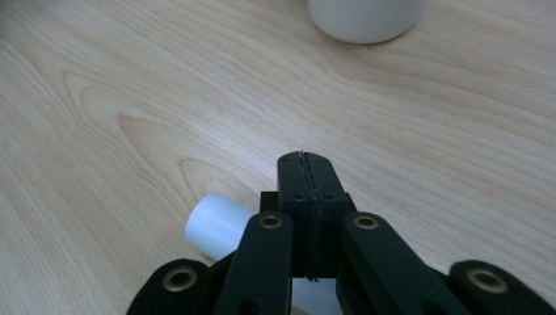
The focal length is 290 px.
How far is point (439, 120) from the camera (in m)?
0.143
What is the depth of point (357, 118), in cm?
15.1
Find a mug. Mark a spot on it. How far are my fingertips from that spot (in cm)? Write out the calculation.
Where the fingertips would meet: pixel (300, 173), depth ≈ 11.2 cm
Mug: pixel (358, 21), depth ≈ 15.6 cm
Ahead = object depth - fingertip depth = 15.6 - 11.2 = 4.4 cm
Right of the fingertips ≈ 3.6 cm
Down from the fingertips ≈ -8.1 cm
Total distance = sqrt(ahead^2 + right^2 + down^2) = sqrt(4.4^2 + 3.6^2 + (-8.1)^2) = 9.9 cm
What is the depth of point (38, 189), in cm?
16.3
